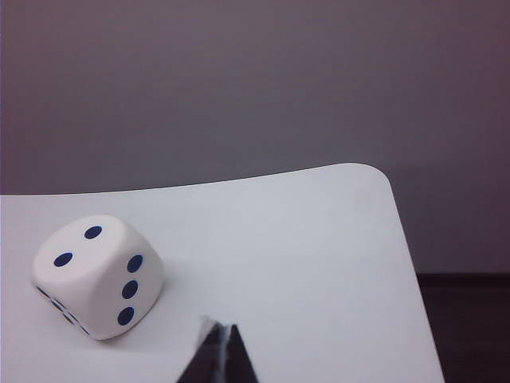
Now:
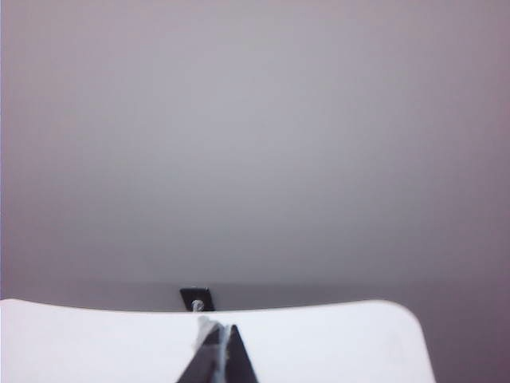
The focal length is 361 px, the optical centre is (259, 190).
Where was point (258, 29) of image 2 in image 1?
out of view
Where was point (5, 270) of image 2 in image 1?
out of view
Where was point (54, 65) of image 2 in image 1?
out of view
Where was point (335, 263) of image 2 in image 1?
[303, 142]
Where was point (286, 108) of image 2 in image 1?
out of view
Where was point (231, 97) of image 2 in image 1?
out of view
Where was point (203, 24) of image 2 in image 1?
out of view
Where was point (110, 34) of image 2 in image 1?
out of view
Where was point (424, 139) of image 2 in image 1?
out of view
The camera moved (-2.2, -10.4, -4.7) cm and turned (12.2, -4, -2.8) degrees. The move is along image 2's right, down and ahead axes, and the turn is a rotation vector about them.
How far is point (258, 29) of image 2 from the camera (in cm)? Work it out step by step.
In image 1: out of view, so can't triangulate
Depth ≈ 68.3 cm
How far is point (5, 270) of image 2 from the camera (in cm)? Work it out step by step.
In image 1: out of view, so can't triangulate
Depth ≈ 115.8 cm
